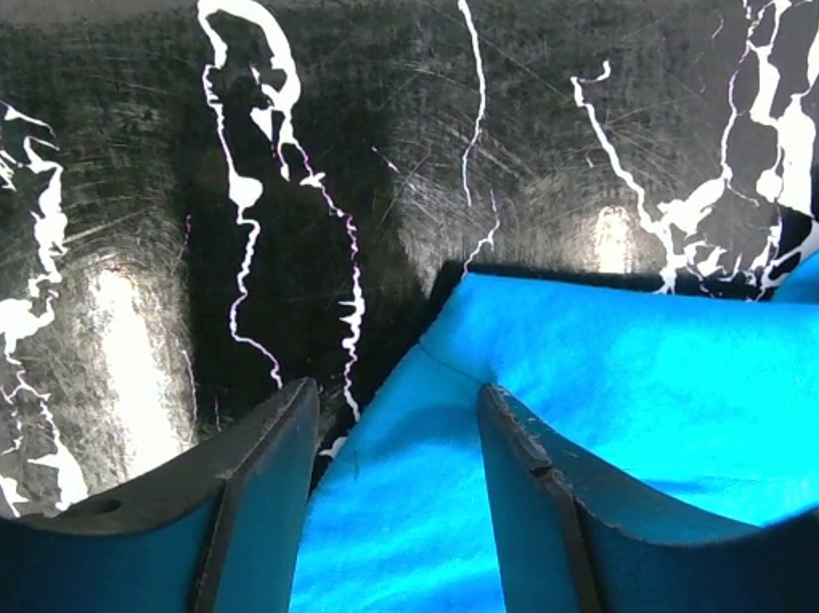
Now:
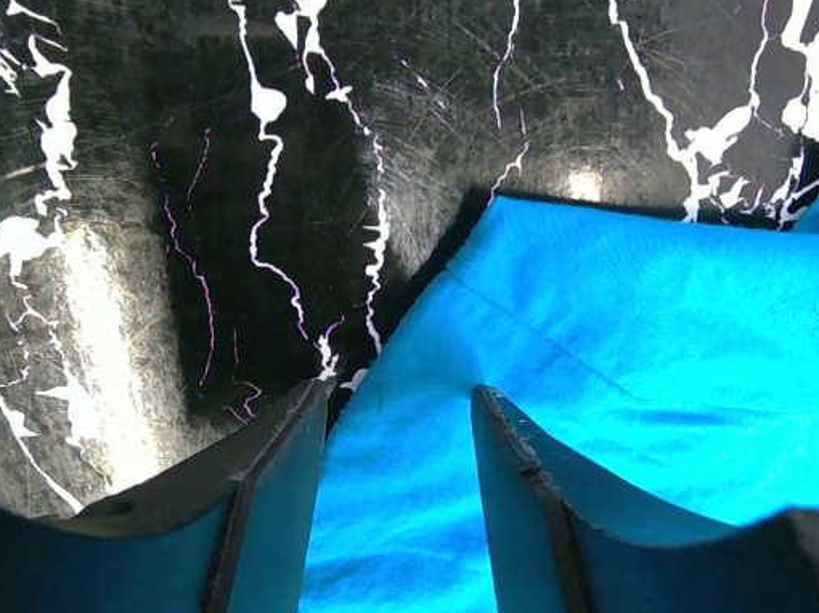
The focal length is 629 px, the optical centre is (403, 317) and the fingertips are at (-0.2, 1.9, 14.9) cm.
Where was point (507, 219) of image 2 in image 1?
[477, 294]
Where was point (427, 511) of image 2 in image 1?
[409, 575]
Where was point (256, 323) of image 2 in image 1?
[237, 394]
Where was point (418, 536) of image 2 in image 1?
[400, 601]
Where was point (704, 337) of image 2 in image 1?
[679, 407]
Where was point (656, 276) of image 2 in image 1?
[627, 349]
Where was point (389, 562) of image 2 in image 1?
out of view
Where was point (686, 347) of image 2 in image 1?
[661, 417]
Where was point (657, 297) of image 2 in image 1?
[629, 369]
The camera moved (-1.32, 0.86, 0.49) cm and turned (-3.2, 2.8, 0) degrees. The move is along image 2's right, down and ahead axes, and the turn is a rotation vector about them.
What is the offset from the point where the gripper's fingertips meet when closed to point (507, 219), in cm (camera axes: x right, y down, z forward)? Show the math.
Match in image 1: (477, 294)
Lens distortion: small
Without the rotation = (477, 294) rotated by (3.2, -2.8, 0) degrees = (446, 259)
Disparity in x = 446 - 507 = -61 px
Pixels from centre = 446 - 403 = 43 px
Depth = (focal length * move right - pixels from centre * move ahead) / disparity = (629 * (-1.32) - 43 * 0.49) / (-61) = (-830.28 - 21.07) / (-61) = -851.35 / (-61) = 14.0 cm
Right of the camera = (x - centre x) * depth / focal length = (507 - 403) * 14.0 / 629 = 2.3 cm
Down from the camera = (y - centre y) * depth / focal length = (219 - 317) * 14.0 / 629 = -2.2 cm
Offset = (right, down, depth) - fingertips = (2.3, -2.2, 14.0) - (-0.2, 1.9, 14.9) = (2.5, -4.1, -0.9) cm
If I closed now, would that point be between the fingertips? no
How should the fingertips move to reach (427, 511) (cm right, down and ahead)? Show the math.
Match in image 1: (409, 575)
Lens distortion: small
Without the rotation = (409, 575) rotated by (3.2, -2.8, 0) degrees = (378, 535)
Disparity in x = 378 - 427 = -49 px
Pixels from centre = 378 - 403 = -25 px
Depth = (focal length * move right - pixels from centre * move ahead) / disparity = (629 * (-1.32) - (-25) * 0.49) / (-49) = (-830.28 - (-12.25)) / (-49) = -818.03 / (-49) = 16.7 cm
Right of the camera = (x - centre x) * depth / focal length = (427 - 403) * 16.7 / 629 = 0.6 cm
Down from the camera = (y - centre y) * depth / focal length = (511 - 317) * 16.7 / 629 = 5.2 cm
Offset = (right, down, depth) - fingertips = (0.6, 5.2, 16.7) - (-0.2, 1.9, 14.9) = (0.8, 3.3, 1.8) cm
If I closed now, would that point be between the fingertips? no
